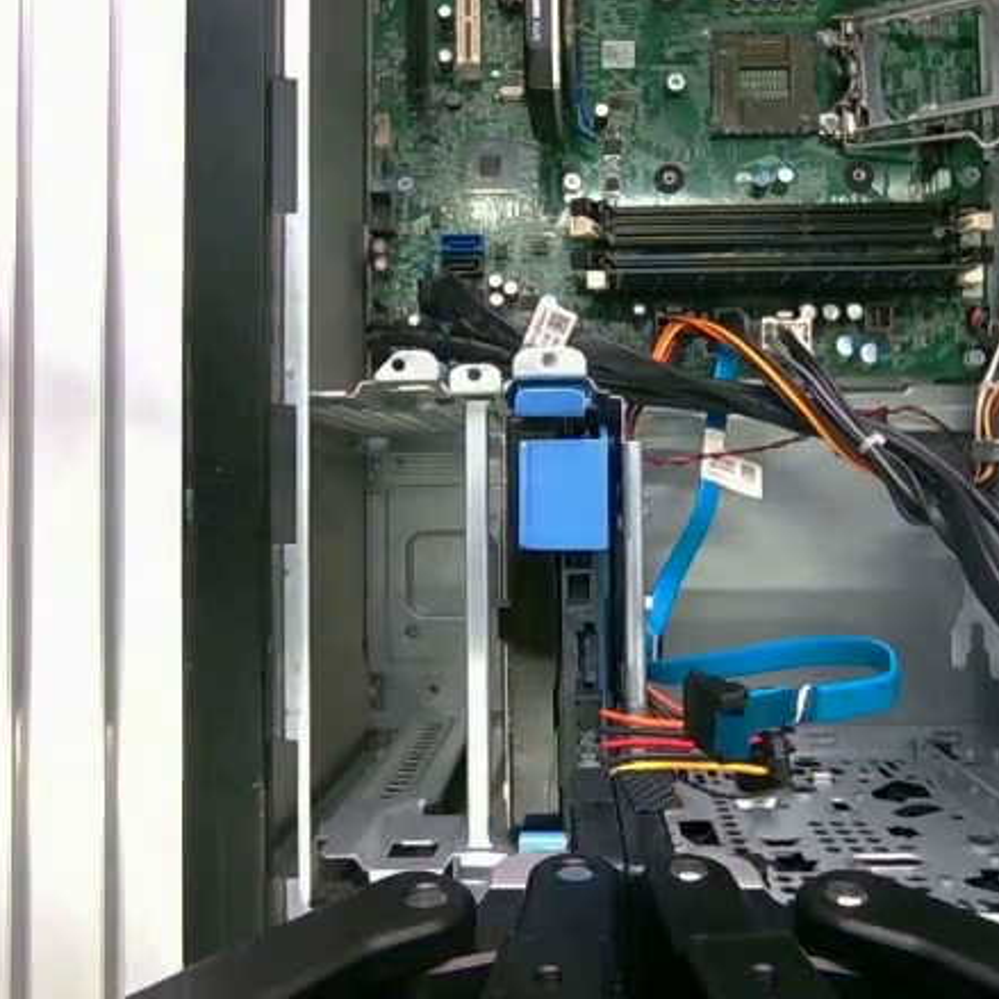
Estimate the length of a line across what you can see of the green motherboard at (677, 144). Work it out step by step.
Physical size ≈ 23.7 cm
Opposite edges: (372, 144), (975, 144)
Size in the image = 975 − 372 = 603 px
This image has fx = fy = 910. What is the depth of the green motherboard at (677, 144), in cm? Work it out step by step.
Distance from the camera = focal length × physical size ÷ size in the image = 910 × 23.7 ÷ 603 = 35.8 cm
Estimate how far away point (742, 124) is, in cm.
35.5
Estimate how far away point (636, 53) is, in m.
0.36
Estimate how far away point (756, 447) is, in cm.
31.3
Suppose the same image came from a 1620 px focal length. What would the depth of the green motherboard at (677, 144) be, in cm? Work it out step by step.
Distance from the camera = focal length × physical size ÷ size in the image = 1620 × 23.7 ÷ 603 = 63.7 cm
